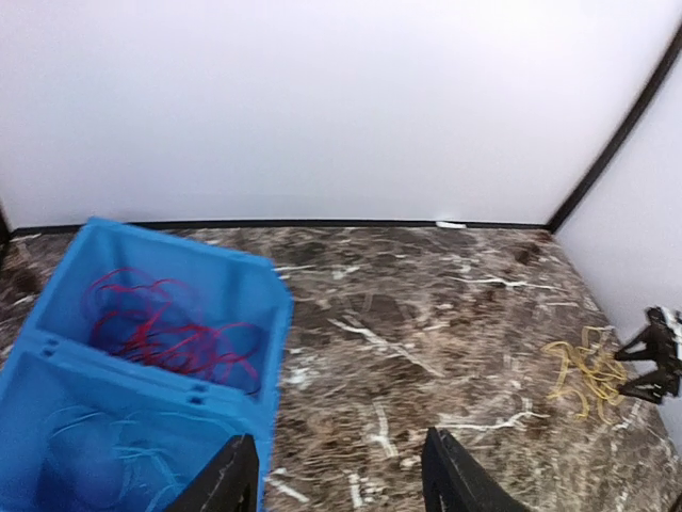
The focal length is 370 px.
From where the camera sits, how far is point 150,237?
0.340 metres

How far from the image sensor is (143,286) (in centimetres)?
38.5

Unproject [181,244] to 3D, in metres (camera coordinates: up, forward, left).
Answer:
(0.013, 0.345, 0.150)

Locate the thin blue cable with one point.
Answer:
[150, 452]

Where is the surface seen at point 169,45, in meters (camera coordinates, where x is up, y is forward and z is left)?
(0.236, 0.334, 0.181)

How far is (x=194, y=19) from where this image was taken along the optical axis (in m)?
0.320

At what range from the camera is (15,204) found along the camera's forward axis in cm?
40.1

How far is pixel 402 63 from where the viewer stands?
43.4cm

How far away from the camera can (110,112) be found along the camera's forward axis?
367mm

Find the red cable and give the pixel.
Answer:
(159,334)

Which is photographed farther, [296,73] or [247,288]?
[296,73]

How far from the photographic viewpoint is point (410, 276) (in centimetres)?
56.4

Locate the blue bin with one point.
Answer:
[278, 320]

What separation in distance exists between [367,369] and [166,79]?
425mm

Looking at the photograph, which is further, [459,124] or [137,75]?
[459,124]

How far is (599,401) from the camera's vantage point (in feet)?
1.603

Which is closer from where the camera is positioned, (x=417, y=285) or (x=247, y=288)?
(x=247, y=288)

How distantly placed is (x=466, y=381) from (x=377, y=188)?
1.109 ft

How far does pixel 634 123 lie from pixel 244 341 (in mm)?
920

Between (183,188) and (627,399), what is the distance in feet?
2.845
